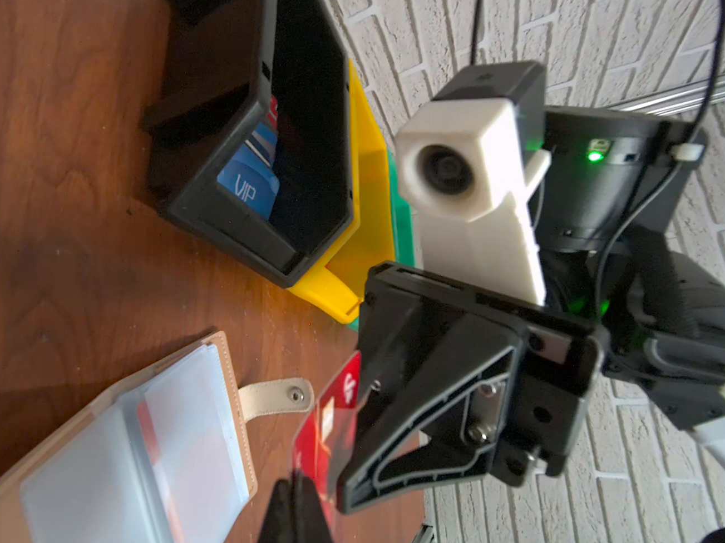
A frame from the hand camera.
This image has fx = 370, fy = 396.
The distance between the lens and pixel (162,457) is 0.163 metres.
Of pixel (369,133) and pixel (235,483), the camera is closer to pixel (235,483).
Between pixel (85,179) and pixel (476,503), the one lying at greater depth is pixel (476,503).
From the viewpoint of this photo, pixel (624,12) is 0.657 metres away.
